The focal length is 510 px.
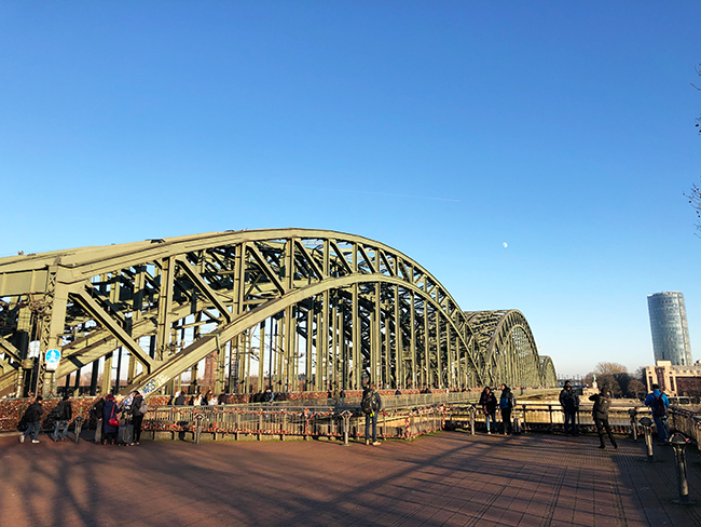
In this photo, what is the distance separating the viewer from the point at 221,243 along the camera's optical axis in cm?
2458

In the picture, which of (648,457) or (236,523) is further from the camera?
(648,457)

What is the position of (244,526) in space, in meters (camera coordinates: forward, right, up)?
(6.88, -1.44, -3.55)

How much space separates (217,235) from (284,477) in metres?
16.8

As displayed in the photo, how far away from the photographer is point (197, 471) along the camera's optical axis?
10875mm

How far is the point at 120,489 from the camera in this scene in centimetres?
898

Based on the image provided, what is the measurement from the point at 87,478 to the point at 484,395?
13.2 metres

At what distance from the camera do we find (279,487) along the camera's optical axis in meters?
9.22

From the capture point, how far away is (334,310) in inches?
1503

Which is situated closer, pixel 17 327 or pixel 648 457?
pixel 648 457

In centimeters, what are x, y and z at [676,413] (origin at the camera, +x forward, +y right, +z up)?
(1614, 1035, -474)

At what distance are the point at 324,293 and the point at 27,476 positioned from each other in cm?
2401

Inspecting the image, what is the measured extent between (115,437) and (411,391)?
1074 inches

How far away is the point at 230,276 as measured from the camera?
31625 millimetres

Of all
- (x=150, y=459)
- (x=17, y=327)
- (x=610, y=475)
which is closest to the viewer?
(x=610, y=475)

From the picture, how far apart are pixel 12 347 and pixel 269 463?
17075mm

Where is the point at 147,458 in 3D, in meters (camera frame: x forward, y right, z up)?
(12.59, -5.03, -4.82)

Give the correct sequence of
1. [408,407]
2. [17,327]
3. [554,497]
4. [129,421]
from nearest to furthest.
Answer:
[554,497] < [129,421] < [408,407] < [17,327]

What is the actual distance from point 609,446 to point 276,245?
21.6 m

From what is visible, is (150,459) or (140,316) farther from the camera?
(140,316)

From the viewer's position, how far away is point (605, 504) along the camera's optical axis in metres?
7.95

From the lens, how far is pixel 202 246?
77.4 ft

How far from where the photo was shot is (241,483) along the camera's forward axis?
9.66 metres
